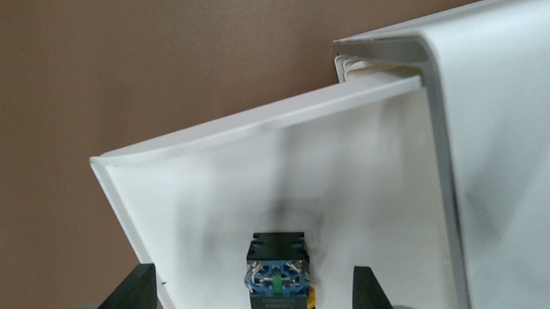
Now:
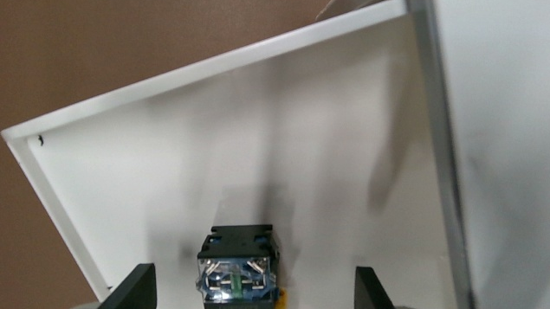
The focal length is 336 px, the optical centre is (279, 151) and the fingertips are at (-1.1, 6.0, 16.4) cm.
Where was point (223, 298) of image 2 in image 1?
[265, 292]
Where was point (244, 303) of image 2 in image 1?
[283, 297]
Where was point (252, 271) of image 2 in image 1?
[290, 271]
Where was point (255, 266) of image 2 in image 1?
[293, 266]
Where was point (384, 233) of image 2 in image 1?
[395, 240]
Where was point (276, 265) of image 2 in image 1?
[308, 266]
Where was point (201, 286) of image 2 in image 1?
[248, 283]
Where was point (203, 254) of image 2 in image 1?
[250, 256]
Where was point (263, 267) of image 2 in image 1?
[299, 267]
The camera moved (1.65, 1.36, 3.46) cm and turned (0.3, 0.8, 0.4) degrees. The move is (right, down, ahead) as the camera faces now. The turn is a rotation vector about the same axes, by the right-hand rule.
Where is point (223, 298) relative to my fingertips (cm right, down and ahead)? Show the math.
Same point in image 1: (265, 292)
Lens distortion: small
Without the rotation = (265, 292) rotated by (-0.3, -0.8, -0.4) degrees = (261, 294)
Shift in x = 261 - 223 = 38 px
Pixels from centre = 261 - 279 = -18 px
Depth = (focal length · move right - pixels from centre · move ahead) / shift = (336 · 1.65 - (-18) · 3.46) / 38 = (554.4 - (-62.28)) / 38 = 616.68 / 38 = 16.2 cm
Right of the camera = (x - centre x) · depth / focal length = (223 - 279) · 16.2 / 336 = -2.7 cm
Down from the camera = (y - centre y) · depth / focal length = (298 - 151) · 16.2 / 336 = 7.1 cm
Offset = (right, down, depth) - fingertips = (-2.7, 7.1, 16.2) - (-1.1, 6.0, 16.4) = (-1.6, 1.1, -0.2) cm
Between the fingers? maybe
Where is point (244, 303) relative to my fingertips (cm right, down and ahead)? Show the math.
Same point in image 1: (283, 297)
Lens distortion: small
Without the rotation = (283, 297) rotated by (-0.3, -0.8, -0.4) degrees = (279, 299)
Shift in x = 279 - 244 = 35 px
Pixels from centre = 279 - 279 = 0 px
Depth = (focal length · move right - pixels from centre · move ahead) / shift = (336 · 1.65 - 0 · 3.46) / 35 = (554.4 - 0) / 35 = 554.4 / 35 = 15.8 cm
Right of the camera = (x - centre x) · depth / focal length = (244 - 279) · 15.8 / 336 = -1.6 cm
Down from the camera = (y - centre y) · depth / focal length = (303 - 151) · 15.8 / 336 = 7.1 cm
Offset = (right, down, depth) - fingertips = (-1.6, 7.1, 15.8) - (-1.1, 6.0, 16.4) = (-0.5, 1.1, -0.6) cm
Between the fingers? maybe
